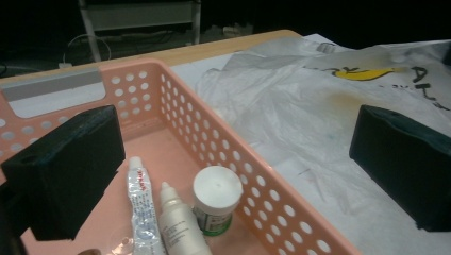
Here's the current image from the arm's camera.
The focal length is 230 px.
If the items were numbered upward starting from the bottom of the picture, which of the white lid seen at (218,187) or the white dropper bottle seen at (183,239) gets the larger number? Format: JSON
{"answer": "the white lid"}

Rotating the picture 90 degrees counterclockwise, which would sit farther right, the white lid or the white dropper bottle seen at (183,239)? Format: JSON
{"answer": "the white dropper bottle"}

